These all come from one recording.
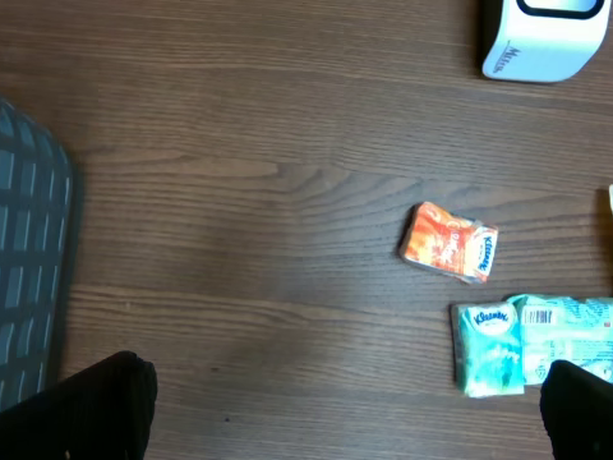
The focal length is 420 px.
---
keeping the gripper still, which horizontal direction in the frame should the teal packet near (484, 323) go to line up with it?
Left

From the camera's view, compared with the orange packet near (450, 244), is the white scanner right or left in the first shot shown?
Right

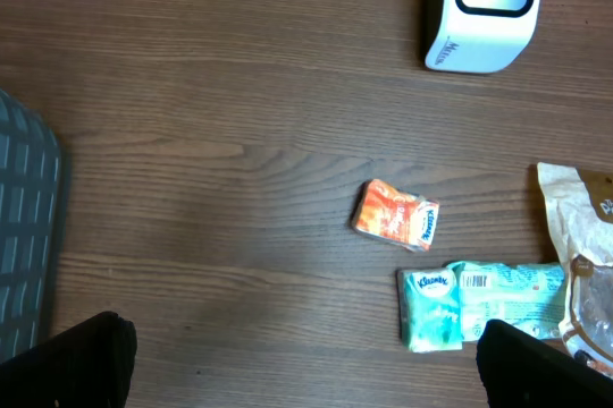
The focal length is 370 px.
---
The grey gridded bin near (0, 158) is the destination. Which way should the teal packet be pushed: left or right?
Left

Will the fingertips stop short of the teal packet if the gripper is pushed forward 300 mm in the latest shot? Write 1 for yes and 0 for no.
0

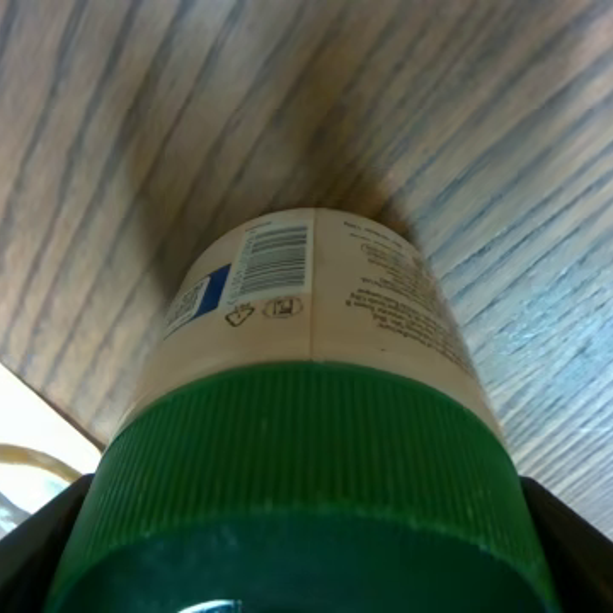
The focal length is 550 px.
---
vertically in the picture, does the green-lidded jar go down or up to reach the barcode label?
Up

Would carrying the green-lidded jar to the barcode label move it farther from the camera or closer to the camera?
Farther

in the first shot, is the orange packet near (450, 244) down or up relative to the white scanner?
Down

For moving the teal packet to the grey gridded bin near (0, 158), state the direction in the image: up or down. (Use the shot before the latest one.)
Up

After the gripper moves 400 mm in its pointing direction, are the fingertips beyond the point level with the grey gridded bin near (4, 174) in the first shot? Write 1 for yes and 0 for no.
1

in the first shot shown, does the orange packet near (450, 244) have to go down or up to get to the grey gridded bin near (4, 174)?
Up

